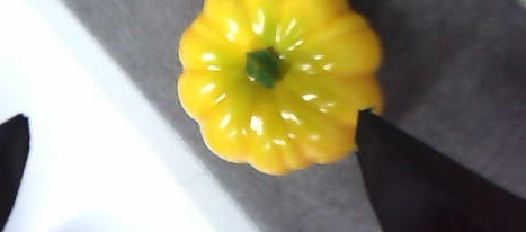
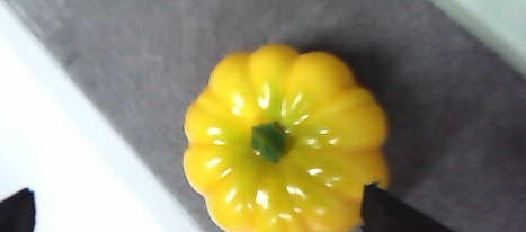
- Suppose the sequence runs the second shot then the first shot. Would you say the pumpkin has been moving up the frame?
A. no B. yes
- B.
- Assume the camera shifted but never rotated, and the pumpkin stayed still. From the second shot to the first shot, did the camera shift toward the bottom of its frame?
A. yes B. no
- A.
